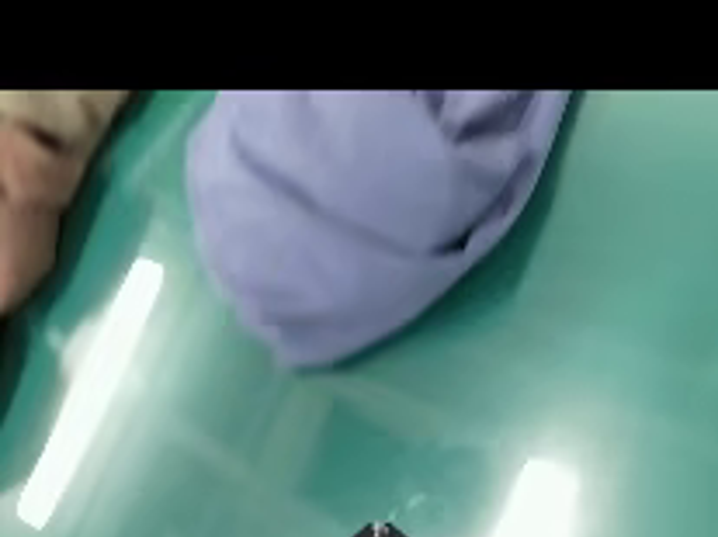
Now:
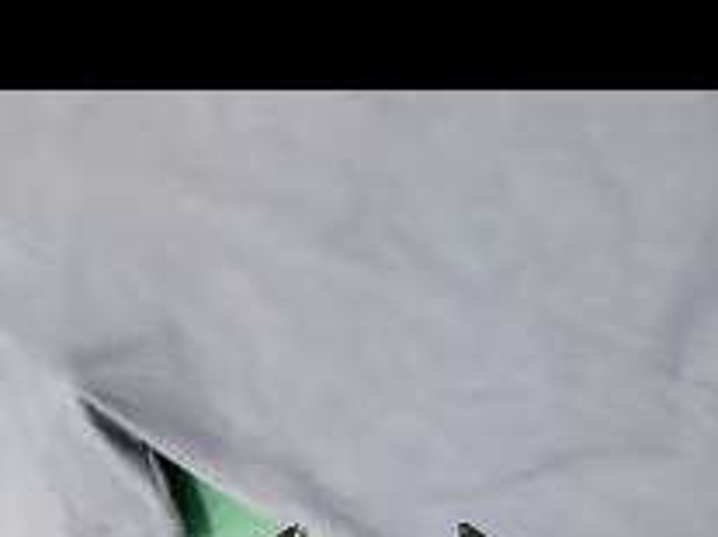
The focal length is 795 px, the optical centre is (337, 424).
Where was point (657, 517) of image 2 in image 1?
out of view
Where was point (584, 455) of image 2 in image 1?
out of view
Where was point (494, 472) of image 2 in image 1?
out of view
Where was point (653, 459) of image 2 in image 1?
out of view
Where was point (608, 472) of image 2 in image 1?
out of view
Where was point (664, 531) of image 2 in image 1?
out of view
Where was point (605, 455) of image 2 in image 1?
out of view
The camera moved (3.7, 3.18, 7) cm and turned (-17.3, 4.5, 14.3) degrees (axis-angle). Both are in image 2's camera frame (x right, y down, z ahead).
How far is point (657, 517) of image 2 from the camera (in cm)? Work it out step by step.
In image 1: out of view, so can't triangulate
Depth by eye ≈ 35.1 cm
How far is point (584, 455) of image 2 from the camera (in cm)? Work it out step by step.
In image 1: out of view, so can't triangulate
Depth by eye ≈ 36.0 cm
